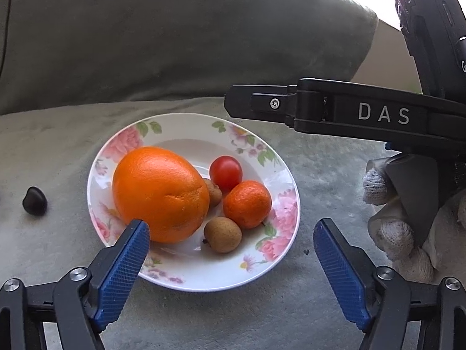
Q: The location of the cherry tomato at (226, 174): how do I move the flowered white plate at (189, 266) there, using the camera's left/right, up/down and forward/back? Use m. Count right and up and forward as positive.
A: 0.025, 0.060, 0.058
Q: Would you say the small orange fruit at (247, 204) is narrower than 0.06 meters? (yes/no)
A: Yes.
Q: Does the flowered white plate at (189, 266) need to move down or up in the image so that it reaches the small orange fruit at (247, 204)?
A: up
